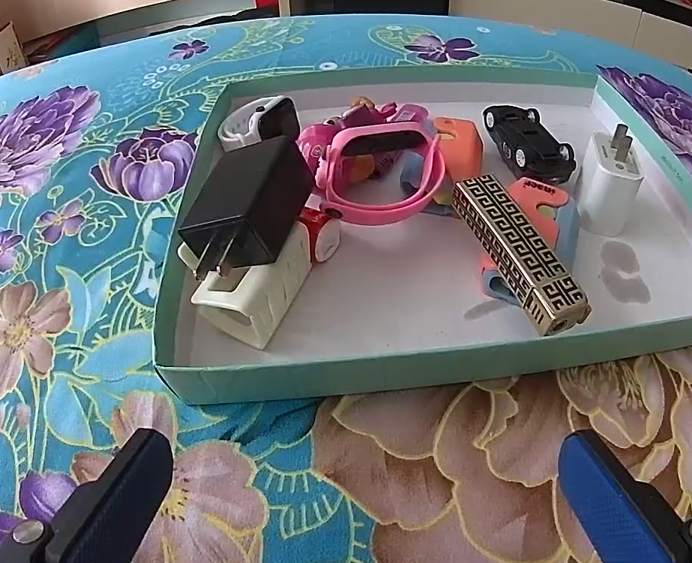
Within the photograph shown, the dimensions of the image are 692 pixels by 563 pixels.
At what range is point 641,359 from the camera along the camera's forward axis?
178mm

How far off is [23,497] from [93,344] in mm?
82

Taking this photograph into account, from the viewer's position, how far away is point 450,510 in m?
0.15

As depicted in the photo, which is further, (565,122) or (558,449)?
(565,122)

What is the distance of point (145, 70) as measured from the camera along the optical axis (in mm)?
384

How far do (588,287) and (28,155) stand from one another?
1.417 ft

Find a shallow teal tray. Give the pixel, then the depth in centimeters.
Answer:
[439,367], 16.6 centimeters

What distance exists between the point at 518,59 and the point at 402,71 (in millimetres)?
142

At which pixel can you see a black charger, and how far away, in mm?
[248, 203], 167 mm

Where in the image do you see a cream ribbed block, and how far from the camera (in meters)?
(256, 300), 0.177 meters

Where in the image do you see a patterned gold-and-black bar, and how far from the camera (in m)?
[518, 251], 0.173 m

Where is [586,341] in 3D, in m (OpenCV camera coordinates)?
(0.094, 0.023, 0.160)

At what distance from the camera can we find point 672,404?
0.16 meters

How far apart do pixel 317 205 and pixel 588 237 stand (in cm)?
14.7

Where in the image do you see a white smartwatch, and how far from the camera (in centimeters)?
[256, 119], 25.6 centimeters

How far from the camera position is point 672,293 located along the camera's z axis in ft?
0.65

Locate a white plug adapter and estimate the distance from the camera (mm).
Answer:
(612, 182), 200 mm

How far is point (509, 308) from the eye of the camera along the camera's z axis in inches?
7.87

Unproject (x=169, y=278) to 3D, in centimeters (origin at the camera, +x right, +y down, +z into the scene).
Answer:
(-7.7, -0.2, 19.1)

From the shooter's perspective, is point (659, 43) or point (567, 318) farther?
point (659, 43)

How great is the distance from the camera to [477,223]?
0.19 m

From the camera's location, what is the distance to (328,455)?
0.16 meters

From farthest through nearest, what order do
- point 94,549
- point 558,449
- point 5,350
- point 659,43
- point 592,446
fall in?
point 659,43 > point 5,350 > point 558,449 > point 592,446 > point 94,549
